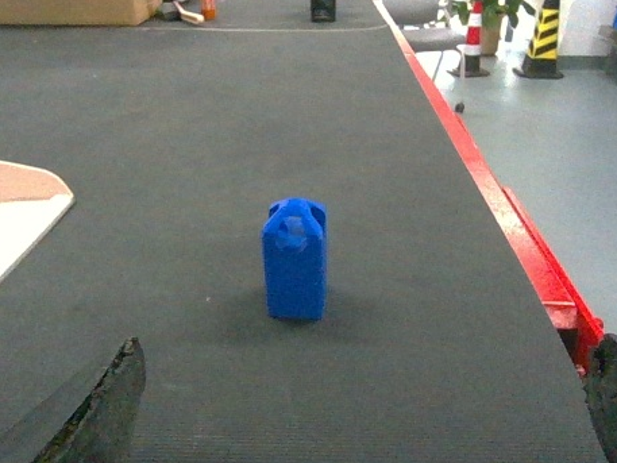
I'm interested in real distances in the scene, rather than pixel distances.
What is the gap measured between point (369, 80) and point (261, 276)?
686mm

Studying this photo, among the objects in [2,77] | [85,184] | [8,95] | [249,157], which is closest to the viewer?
[85,184]

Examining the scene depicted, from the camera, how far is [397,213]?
1.952ft

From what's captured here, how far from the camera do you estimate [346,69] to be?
112.9 centimetres

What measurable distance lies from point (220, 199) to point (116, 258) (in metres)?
0.152

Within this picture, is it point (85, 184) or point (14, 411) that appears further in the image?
point (85, 184)

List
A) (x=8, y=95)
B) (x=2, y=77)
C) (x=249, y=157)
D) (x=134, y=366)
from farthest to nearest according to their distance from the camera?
(x=2, y=77) > (x=8, y=95) > (x=249, y=157) > (x=134, y=366)

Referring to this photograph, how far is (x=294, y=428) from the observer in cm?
34.9

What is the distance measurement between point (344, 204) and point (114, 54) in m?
0.887

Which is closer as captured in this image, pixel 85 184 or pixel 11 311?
pixel 11 311

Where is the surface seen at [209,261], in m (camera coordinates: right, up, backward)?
(-0.095, -0.028, -0.511)

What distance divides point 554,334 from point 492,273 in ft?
0.285

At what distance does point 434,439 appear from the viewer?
0.342 meters

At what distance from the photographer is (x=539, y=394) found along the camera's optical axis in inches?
14.56

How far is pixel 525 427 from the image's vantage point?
0.348m

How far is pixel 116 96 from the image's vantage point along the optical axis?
38.10 inches

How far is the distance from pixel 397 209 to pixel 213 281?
0.232 meters

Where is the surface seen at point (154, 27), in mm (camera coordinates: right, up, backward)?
(-450, 597, -1535)

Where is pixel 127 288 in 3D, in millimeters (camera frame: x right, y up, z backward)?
(-163, -50, -477)

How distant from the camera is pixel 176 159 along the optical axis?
72.5cm

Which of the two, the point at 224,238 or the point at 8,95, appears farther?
the point at 8,95

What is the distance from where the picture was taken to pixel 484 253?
0.521m

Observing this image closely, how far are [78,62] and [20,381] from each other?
979 millimetres
